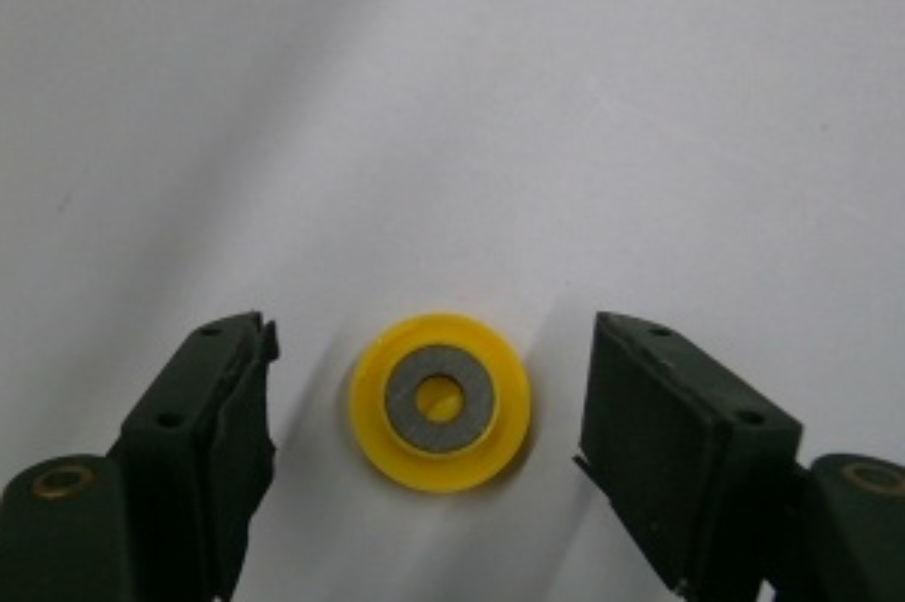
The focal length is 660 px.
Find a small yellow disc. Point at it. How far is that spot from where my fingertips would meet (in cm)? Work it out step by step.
Where the fingertips would meet: at (440, 407), depth ≈ 11.4 cm
Small yellow disc: at (440, 388), depth ≈ 11.1 cm
Ahead = object depth - fingertip depth = 11.1 - 11.4 = -0.3 cm
Right of the fingertips ≈ 0.0 cm
Down from the fingertips ≈ -0.3 cm
Distance = sqrt(ahead^2 + right^2 + down^2) = sqrt((-0.3)^2 + 0.0^2 + (-0.3)^2) = 0.4 cm
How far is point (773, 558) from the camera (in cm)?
7.1
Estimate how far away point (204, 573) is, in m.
0.075
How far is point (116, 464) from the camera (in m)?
0.071
